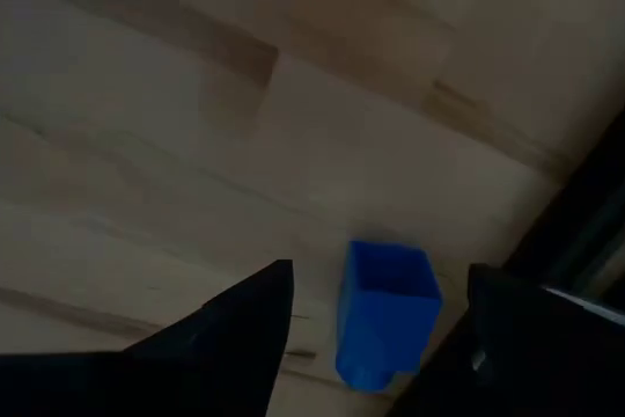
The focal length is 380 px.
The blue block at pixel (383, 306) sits 0.030 m from the gripper's fingertips.
